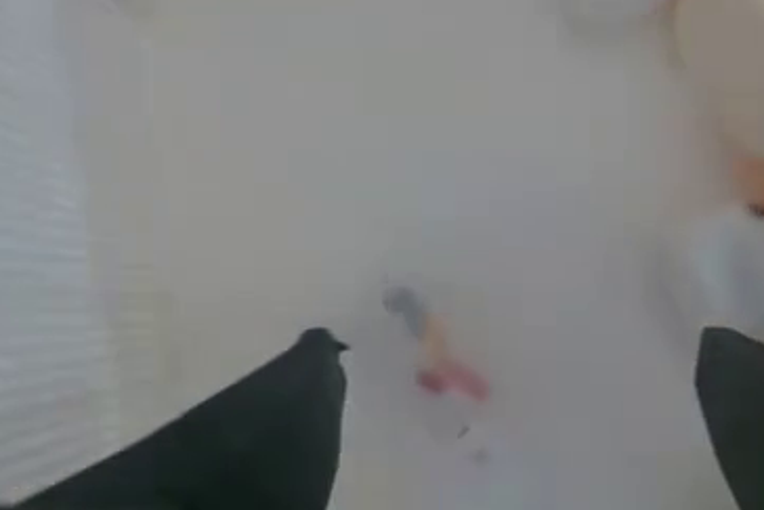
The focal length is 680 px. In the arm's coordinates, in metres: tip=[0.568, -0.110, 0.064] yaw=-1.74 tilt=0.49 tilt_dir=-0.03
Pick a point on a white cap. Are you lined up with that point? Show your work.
White cap: at (752, 38)
Where the gripper would land: (515, 363)
Gap right in the image ≈ 0.054 m
Gap up in the image ≈ 0.074 m
Image right, in the arm's axes = (cos(yaw), sin(yaw)) = (cos(-1.74), sin(-1.74)) = (-0.168, -0.986)
Image up, in the arm's axes = (-sin(yaw), cos(yaw)) = (0.986, -0.168)
Move = gap right × image right + gap up × image up = 0.054 × (-0.168, -0.986) + 0.074 × (0.986, -0.168) = (0.064, -0.066) m
Target = tip + move = (0.568, -0.110) + (0.064, -0.066) = (0.632, -0.176) m
Length of the move = √(0.064² + (-0.066)²) = 0.092 m
Lined up (within 0.02 m)? 0.092 ≥ 0.02, so no
